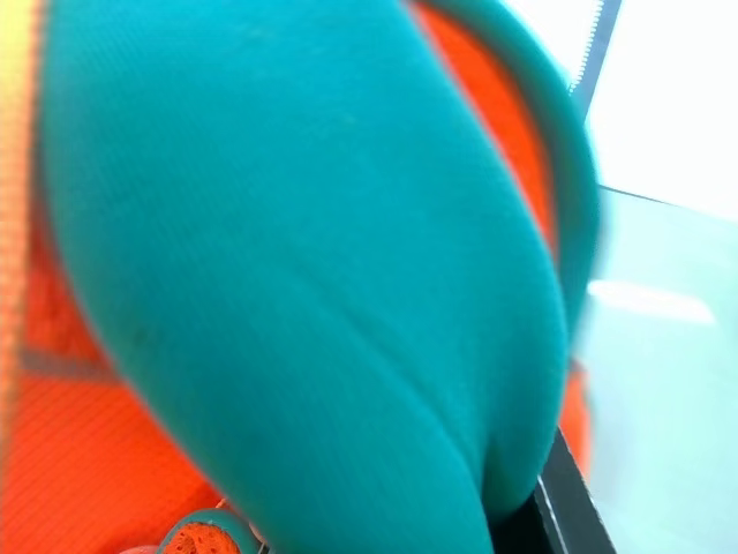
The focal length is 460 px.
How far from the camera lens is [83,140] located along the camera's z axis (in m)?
0.062

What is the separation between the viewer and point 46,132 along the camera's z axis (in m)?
0.066

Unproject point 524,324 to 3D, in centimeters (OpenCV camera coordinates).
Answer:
(2.2, 0.6, 6.1)

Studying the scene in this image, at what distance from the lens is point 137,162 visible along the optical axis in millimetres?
59

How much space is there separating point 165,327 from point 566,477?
57 mm

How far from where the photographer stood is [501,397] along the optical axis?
0.198 ft

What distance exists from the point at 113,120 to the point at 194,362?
0.034 metres

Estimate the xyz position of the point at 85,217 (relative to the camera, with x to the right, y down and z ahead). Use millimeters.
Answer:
(-38, -8, 62)

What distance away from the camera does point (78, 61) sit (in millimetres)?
64

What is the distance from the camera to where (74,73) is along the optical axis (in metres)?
0.064

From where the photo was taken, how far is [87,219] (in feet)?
0.203

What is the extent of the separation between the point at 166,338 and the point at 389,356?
0.092 ft

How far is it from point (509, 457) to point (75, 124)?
2.95 inches

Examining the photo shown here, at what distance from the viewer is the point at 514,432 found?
6.0 centimetres

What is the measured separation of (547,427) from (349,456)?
28 mm

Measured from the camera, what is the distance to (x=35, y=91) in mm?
67

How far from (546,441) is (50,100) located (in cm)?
8.5

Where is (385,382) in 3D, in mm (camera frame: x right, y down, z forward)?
(3, 13, 54)
